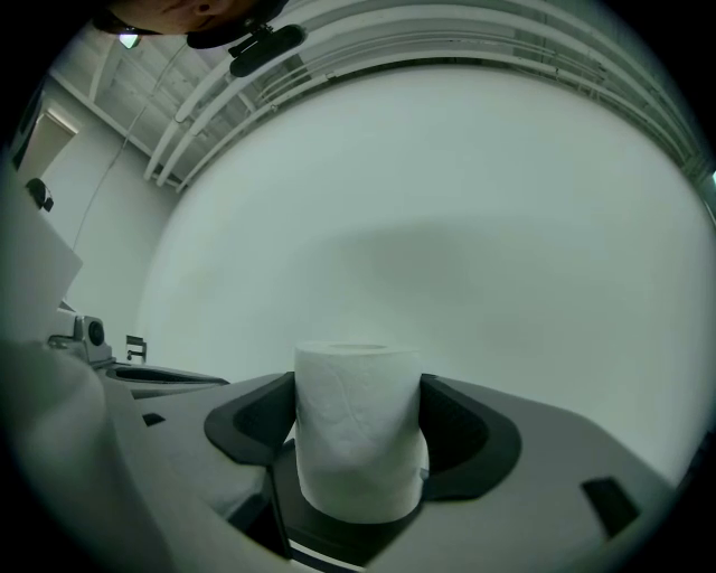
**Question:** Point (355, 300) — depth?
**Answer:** Depth: 6.6 inches.

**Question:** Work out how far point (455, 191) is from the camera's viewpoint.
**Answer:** I'd estimate 6.9 inches.

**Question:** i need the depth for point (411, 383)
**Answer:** 3.4 inches or so.

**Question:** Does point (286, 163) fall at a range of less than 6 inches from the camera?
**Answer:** no

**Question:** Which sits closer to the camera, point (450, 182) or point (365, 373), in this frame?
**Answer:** The nearer one is point (365, 373).

